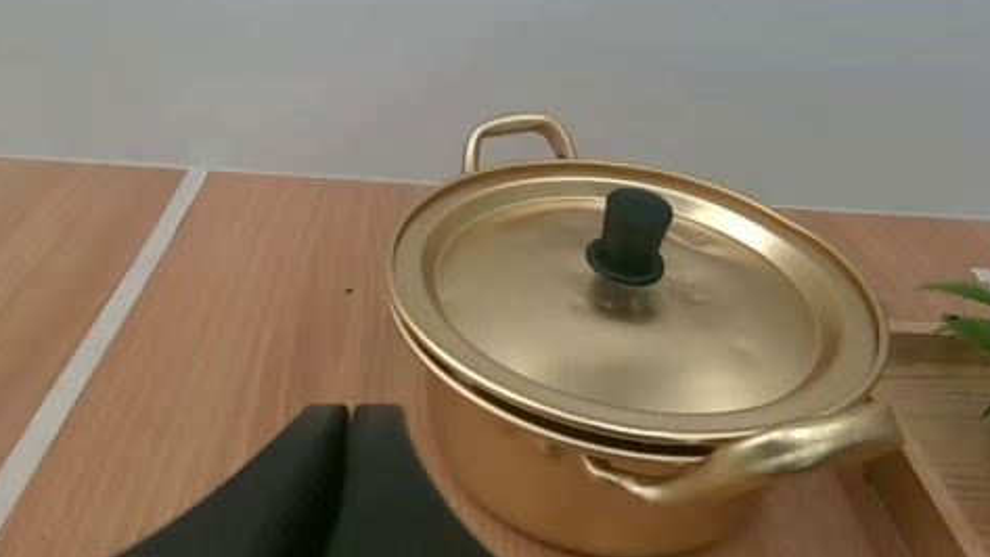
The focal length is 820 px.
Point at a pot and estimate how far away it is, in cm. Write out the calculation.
Position in the image: (643, 348)
Edges: (387, 266), (865, 458)
Size in pixels = √((865 − 387)² + (458 − 266)²) = 515 px
Physical size ≈ 15.8 cm
Distance from the camera = focal length × physical size ÷ size in pixels = 820 × 15.8 ÷ 515 = 25.2 cm
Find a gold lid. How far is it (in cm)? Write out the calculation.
Position in the image: (758, 331)
Edges: (408, 215), (865, 396)
Size in pixels = √((865 − 408)² + (396 − 215)²) = 492 px
Physical size ≈ 16.8 cm
Distance from the camera = focal length × physical size ÷ size in pixels = 820 × 16.8 ÷ 492 = 28.0 cm
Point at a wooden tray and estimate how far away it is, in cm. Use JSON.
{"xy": [968, 495], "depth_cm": 29.2}
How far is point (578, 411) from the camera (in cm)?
22.3
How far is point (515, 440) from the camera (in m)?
0.242
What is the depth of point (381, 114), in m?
0.474
